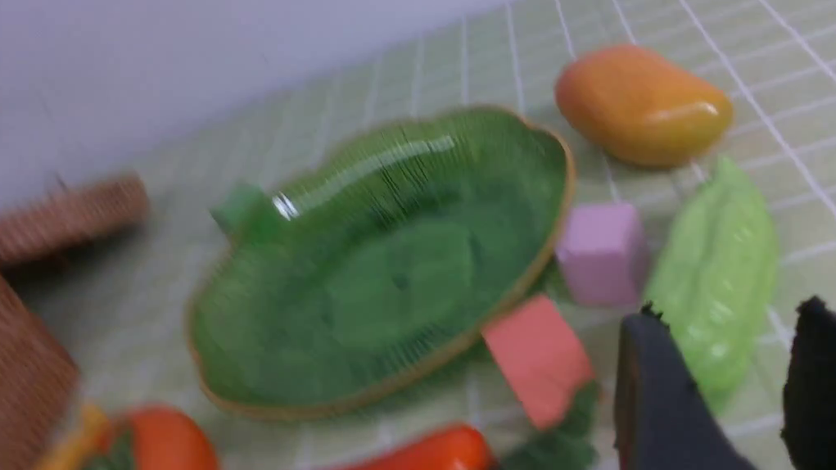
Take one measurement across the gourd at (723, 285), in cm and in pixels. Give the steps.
Real size ≈ 4.7 cm
Endpoints: (657, 260), (769, 304)
Size in the image = √((769 − 657)² + (304 − 260)²) = 120 px
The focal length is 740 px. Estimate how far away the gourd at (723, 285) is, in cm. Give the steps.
Distance = focal length × real size ÷ size in the image = 740 × 4.7 ÷ 120 = 29.0 cm
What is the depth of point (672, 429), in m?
0.083
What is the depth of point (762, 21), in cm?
52.8
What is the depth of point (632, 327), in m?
0.108
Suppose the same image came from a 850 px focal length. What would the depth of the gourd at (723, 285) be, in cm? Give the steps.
Distance = focal length × real size ÷ size in the image = 850 × 4.7 ÷ 120 = 33.3 cm
